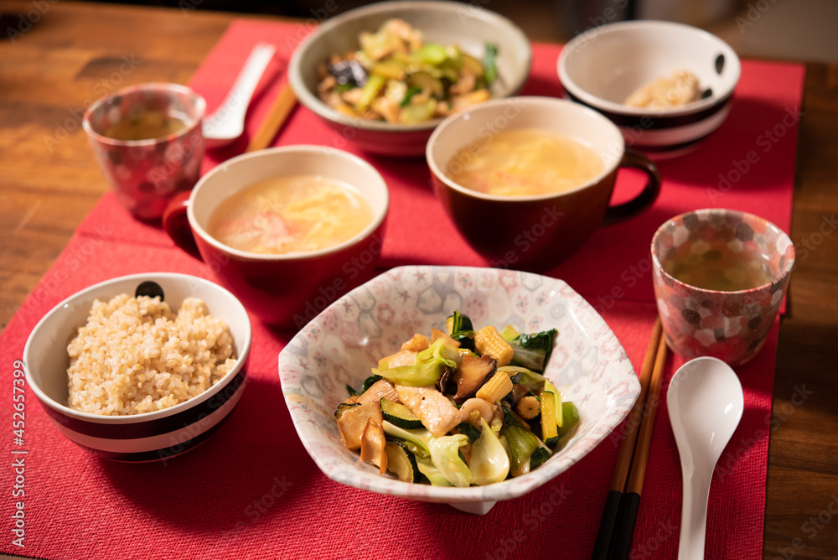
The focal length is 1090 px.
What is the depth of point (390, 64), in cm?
81.8
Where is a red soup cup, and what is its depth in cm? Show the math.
Position in the image: (287, 272)
Edge pixels: (163, 226), (381, 240)
Size in the image = sqrt((381 - 163)**2 + (240 - 226)**2) = 218 px
True size ~ 12.8 cm
Depth = focal length * true size / size in the image = 1090 * 12.8 / 218 = 64.0 cm
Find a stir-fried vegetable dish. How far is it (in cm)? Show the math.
Position in the image: (459, 407)
Edge pixels: (338, 424), (560, 392)
Size in the image = sqrt((560 - 338)**2 + (424 - 392)**2) = 224 px
True size ~ 11.2 cm
Depth = focal length * true size / size in the image = 1090 * 11.2 / 224 = 54.5 cm
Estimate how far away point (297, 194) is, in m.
0.699
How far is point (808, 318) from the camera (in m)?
0.653
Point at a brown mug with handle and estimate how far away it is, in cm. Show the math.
Position in the image: (538, 214)
Edge pixels: (432, 180), (659, 187)
Size in the image = sqrt((659 - 432)**2 + (187 - 180)**2) = 227 px
True size ~ 14.0 cm
Depth = focal length * true size / size in the image = 1090 * 14.0 / 227 = 67.2 cm
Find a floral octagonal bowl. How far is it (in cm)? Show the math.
Position in the image: (430, 308)
Edge pixels: (279, 371), (626, 359)
Size in the image = sqrt((626 - 279)**2 + (371 - 359)**2) = 347 px
True size ~ 18.4 cm
Depth = focal length * true size / size in the image = 1090 * 18.4 / 347 = 57.8 cm
